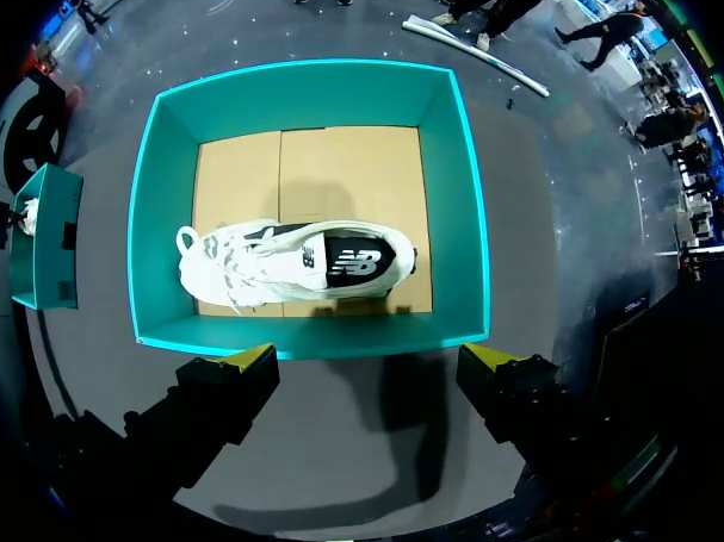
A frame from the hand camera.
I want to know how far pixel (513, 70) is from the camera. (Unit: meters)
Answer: 1.163 m
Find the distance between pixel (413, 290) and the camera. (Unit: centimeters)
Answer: 34.9 cm
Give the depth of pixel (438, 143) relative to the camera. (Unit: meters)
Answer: 0.282 m
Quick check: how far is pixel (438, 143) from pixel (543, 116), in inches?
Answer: 73.3 in
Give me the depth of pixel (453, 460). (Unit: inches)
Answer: 14.3 in
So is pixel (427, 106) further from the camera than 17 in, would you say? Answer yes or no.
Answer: No
